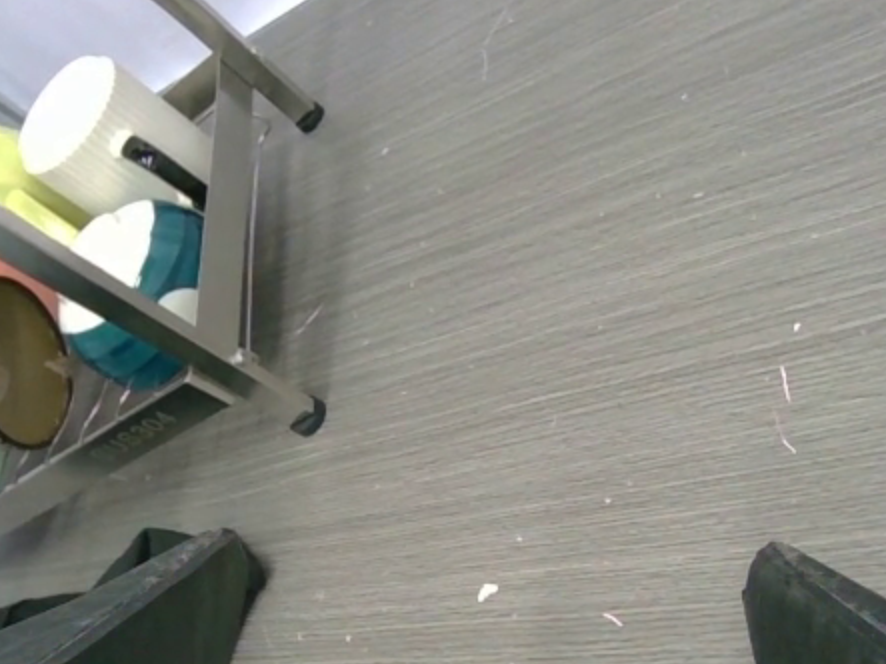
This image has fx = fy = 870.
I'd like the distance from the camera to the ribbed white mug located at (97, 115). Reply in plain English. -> Somewhere near 496 mm.
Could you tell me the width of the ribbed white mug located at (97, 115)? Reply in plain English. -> 114 mm wide.
